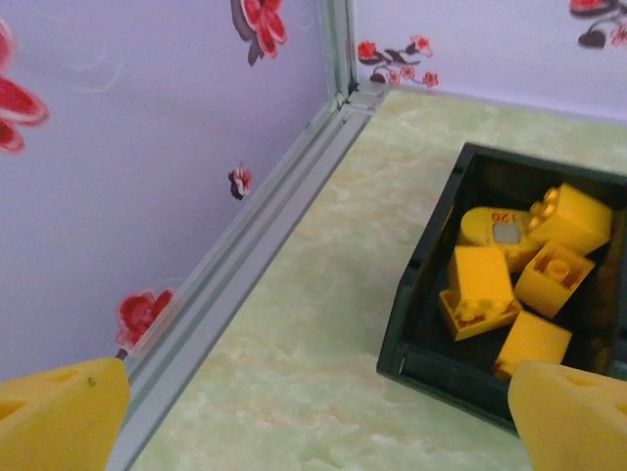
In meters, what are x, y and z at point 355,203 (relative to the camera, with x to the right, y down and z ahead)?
(0.041, -0.031, 0.382)

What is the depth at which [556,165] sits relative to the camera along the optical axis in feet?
0.90

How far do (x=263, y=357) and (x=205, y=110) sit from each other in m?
0.23

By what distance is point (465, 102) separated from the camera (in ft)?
1.49

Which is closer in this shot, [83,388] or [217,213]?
[83,388]

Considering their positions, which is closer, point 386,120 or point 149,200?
point 149,200

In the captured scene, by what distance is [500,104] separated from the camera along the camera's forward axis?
1.528 ft

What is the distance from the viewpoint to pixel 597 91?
1.359 feet

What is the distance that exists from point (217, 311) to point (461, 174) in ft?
0.77

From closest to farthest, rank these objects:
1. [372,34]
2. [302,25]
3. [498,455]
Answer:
[498,455], [302,25], [372,34]

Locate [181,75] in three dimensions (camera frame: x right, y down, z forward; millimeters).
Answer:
(-112, -136, 325)

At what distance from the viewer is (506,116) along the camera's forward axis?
0.43m

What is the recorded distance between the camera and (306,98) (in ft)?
1.65

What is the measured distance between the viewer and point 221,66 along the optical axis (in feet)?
1.19

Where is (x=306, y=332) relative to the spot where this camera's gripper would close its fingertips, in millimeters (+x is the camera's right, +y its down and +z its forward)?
(-7, 47, 211)

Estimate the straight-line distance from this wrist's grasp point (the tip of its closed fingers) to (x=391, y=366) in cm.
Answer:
16.6

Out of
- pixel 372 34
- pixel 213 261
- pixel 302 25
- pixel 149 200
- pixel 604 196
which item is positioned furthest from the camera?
pixel 372 34

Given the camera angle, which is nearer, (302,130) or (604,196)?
(604,196)

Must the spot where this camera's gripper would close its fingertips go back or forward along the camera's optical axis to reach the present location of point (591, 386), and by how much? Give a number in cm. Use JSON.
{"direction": "back", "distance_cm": 2.2}

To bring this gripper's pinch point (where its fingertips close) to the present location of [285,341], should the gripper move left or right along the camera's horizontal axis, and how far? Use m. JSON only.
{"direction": "left", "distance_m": 0.023}

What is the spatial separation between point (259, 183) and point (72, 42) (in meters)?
0.25

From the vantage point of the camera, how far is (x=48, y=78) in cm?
23.9

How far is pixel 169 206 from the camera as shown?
14.17 inches

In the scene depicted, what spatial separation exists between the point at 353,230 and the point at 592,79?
12.25 inches

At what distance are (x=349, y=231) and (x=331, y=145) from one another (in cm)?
14.3

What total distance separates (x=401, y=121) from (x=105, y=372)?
42.6 cm

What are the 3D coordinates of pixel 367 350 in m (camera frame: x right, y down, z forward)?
(0.041, 0.087, 0.290)
